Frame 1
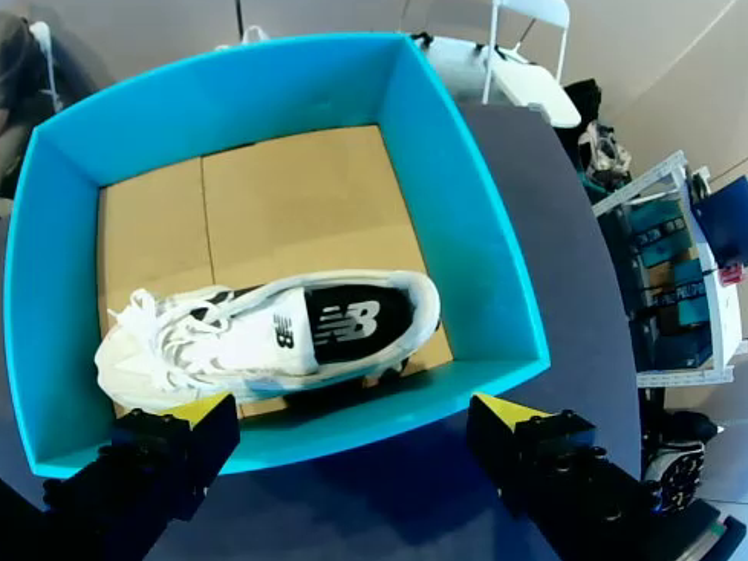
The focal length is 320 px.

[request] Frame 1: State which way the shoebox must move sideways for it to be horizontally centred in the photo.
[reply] right
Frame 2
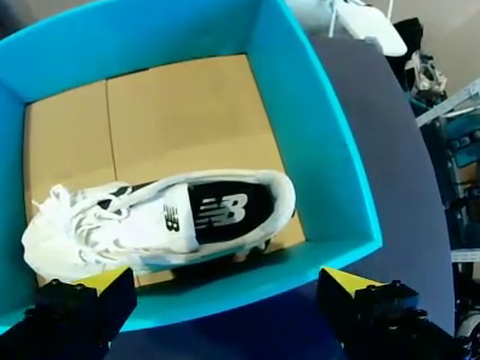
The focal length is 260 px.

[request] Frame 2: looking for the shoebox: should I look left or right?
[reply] left
